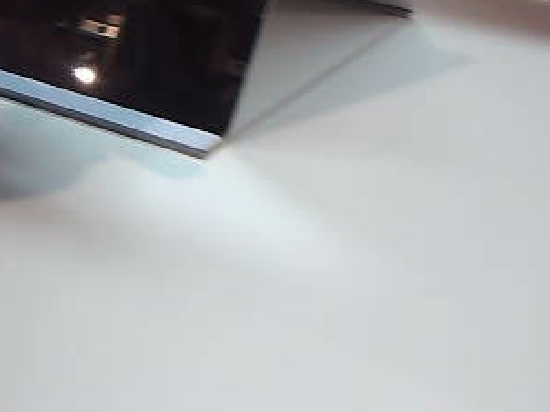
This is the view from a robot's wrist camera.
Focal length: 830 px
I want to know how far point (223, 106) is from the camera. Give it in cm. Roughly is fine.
47 centimetres.
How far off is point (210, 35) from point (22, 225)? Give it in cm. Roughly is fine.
15 centimetres.
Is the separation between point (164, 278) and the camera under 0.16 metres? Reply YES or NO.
NO.
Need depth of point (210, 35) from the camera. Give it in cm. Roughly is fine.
47 centimetres.
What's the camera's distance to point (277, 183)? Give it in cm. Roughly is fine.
42 centimetres.
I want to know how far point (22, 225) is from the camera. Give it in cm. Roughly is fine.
39 centimetres.
